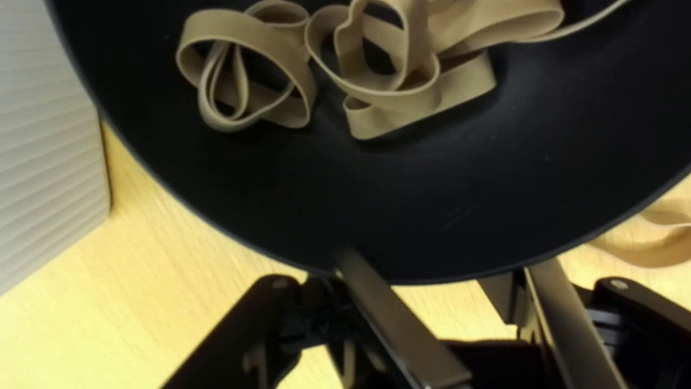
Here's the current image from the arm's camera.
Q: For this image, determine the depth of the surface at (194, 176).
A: ~131 millimetres
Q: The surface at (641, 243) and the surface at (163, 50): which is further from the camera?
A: The surface at (641, 243)
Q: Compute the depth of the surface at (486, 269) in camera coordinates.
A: ~117 millimetres
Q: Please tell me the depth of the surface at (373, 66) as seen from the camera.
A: ~153 millimetres
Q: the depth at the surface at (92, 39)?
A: ~119 millimetres
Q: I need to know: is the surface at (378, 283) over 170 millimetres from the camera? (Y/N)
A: N
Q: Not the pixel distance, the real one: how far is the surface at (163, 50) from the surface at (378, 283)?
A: ~108 millimetres
